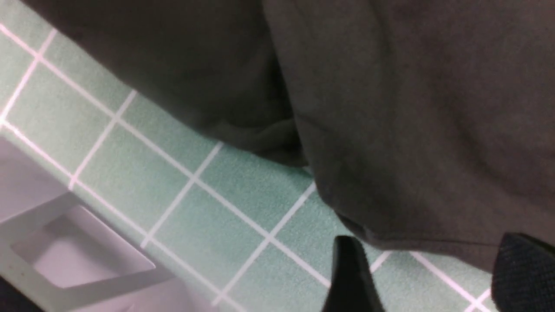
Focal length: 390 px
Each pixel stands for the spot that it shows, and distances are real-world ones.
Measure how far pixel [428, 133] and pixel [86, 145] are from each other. 6.4 inches
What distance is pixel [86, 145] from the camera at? 7.7 inches
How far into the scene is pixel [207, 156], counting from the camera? 7.5 inches
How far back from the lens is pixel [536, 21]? 6.5 inches
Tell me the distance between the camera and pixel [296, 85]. 6.6 inches
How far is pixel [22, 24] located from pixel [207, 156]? 4.2 inches
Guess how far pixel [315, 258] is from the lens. 7.6 inches
